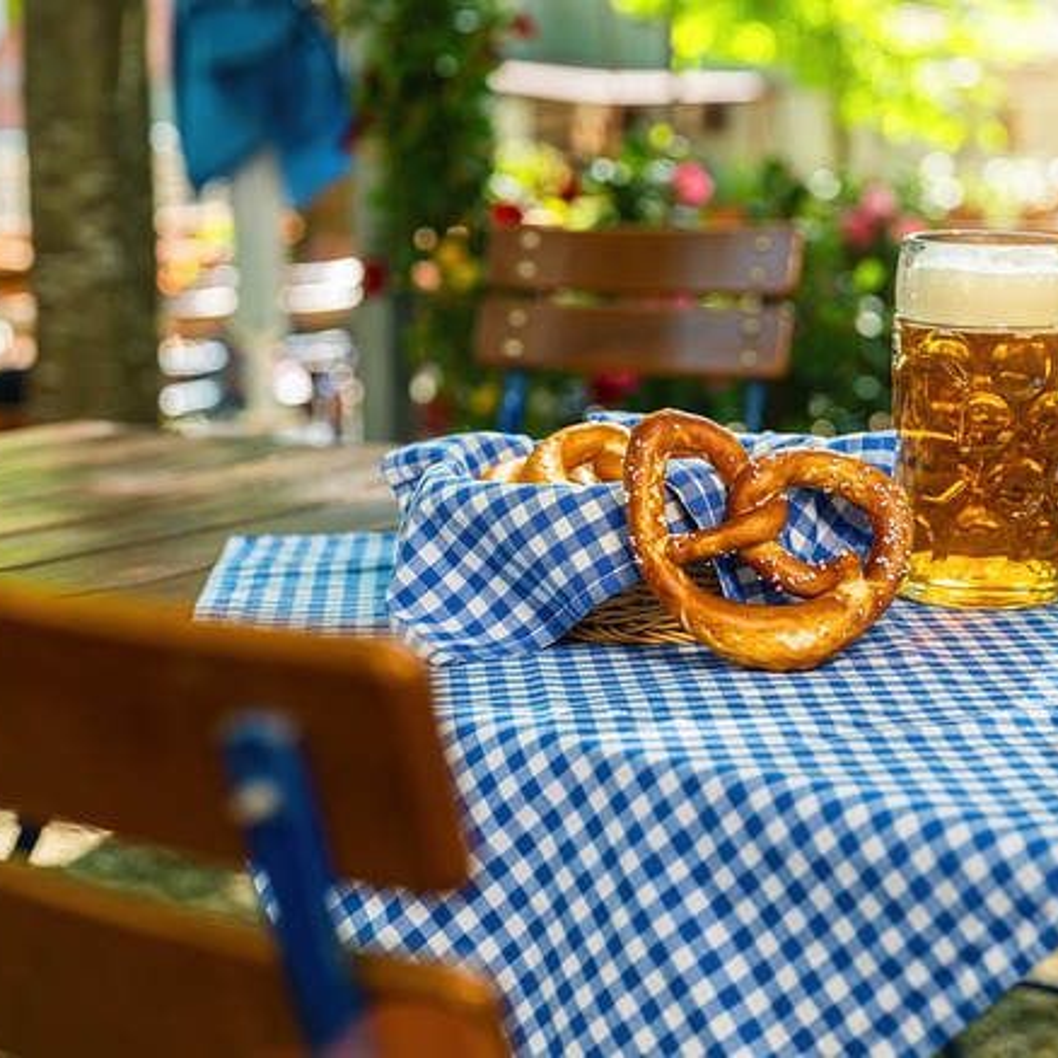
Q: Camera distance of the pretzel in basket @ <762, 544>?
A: 1.61 metres
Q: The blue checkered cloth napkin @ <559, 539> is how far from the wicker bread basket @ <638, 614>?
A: 0.05 metres
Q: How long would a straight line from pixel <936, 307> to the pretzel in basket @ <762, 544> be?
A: 0.16 metres
